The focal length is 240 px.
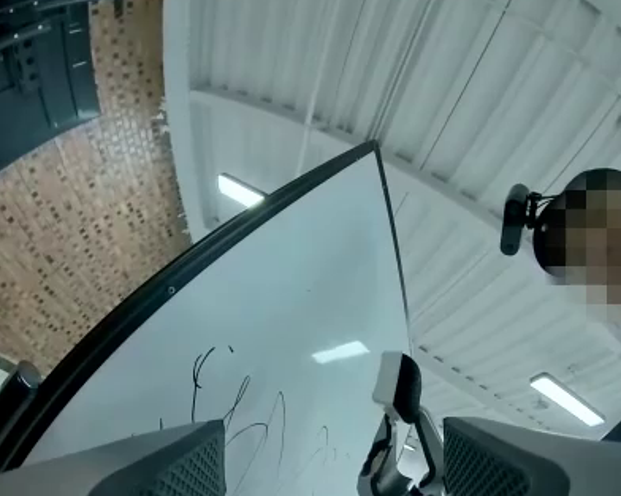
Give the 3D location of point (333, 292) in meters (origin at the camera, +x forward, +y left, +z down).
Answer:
(0.349, -0.034, 0.065)

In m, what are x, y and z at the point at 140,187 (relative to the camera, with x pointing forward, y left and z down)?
(2.071, 1.587, -0.620)

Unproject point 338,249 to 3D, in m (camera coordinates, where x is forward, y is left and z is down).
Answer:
(0.360, -0.041, 0.002)

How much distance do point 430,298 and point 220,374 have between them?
2.22 m

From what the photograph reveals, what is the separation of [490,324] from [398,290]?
1907 mm

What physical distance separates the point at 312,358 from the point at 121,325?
0.24 m

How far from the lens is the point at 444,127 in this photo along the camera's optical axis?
4.349ft

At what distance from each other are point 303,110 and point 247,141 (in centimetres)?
63.9

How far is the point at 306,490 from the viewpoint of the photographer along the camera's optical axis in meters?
0.28

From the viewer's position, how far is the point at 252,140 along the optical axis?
2.13 meters

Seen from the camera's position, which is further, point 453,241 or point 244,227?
point 453,241

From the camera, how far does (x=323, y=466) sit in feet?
1.05

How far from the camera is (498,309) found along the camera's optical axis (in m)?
1.64

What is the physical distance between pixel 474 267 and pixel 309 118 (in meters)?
1.62

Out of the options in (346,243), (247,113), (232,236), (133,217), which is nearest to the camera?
(232,236)

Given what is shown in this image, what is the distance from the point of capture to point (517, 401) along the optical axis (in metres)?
1.91

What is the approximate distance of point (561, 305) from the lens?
1.25m

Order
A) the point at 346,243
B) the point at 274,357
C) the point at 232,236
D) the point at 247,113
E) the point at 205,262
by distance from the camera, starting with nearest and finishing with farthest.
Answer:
the point at 205,262, the point at 232,236, the point at 274,357, the point at 346,243, the point at 247,113

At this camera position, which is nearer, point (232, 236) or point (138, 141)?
point (232, 236)

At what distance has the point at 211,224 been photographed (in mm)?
3255

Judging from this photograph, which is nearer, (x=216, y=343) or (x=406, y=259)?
(x=216, y=343)

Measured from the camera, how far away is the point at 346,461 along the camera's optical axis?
382 millimetres

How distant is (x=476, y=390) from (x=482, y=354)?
0.69 meters
